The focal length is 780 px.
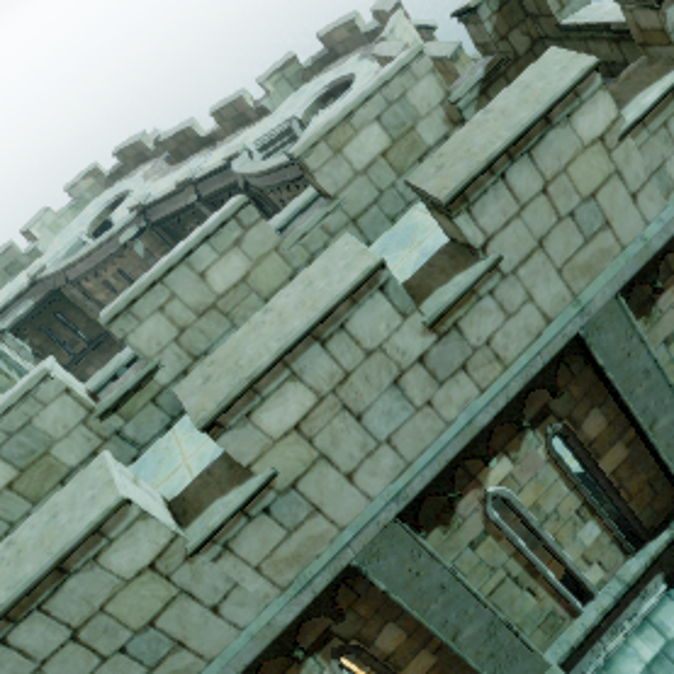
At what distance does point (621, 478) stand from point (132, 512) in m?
5.54

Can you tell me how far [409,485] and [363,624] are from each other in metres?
1.72

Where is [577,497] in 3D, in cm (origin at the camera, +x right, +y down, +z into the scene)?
(284, 186, 890)

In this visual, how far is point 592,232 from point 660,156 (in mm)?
1095

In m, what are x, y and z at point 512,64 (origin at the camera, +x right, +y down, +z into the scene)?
(2.43, -3.76, 10.25)

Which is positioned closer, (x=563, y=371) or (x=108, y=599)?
(x=108, y=599)

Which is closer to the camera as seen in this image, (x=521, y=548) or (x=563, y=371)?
(x=563, y=371)

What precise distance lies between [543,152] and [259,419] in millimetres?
3520

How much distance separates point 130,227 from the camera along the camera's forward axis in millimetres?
39437

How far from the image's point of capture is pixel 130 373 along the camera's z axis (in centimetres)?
1030

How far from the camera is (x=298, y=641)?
26.5ft

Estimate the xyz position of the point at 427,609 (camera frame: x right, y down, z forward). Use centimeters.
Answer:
(99, 281, 825)

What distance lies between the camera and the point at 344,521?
24.8ft

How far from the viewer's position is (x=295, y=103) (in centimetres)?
3651

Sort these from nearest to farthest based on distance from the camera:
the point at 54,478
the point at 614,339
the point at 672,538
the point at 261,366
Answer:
the point at 261,366, the point at 614,339, the point at 672,538, the point at 54,478

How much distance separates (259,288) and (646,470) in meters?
5.33

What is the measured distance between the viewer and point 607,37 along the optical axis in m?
8.96

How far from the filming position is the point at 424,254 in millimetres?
9419

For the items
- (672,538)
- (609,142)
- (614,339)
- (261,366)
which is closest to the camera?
(261,366)

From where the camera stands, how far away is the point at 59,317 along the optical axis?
46556 millimetres

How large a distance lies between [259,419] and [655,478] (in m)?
5.28

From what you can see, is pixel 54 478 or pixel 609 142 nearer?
pixel 609 142

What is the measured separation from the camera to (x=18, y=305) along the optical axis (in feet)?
138
